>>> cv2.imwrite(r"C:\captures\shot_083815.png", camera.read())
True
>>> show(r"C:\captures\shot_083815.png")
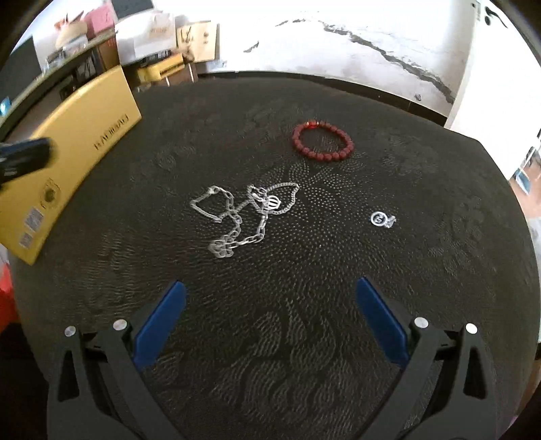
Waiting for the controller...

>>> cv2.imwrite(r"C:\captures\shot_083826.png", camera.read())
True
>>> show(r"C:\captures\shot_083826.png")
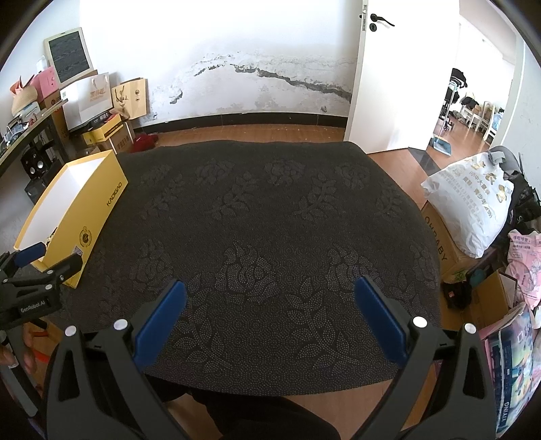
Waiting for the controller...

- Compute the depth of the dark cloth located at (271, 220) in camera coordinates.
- 36.6 centimeters
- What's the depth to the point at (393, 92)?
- 95.8 centimeters
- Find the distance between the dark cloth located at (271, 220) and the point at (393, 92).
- 127.6 centimeters
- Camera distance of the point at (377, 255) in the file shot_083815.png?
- 13.2 centimeters
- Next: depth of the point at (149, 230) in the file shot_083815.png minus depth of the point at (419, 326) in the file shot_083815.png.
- 9.2 centimeters
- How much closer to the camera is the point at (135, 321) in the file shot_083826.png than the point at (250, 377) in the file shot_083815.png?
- 2.7 centimeters
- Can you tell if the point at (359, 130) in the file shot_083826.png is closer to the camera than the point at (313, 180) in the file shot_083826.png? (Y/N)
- N
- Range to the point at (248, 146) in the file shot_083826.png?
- 52.6 centimeters
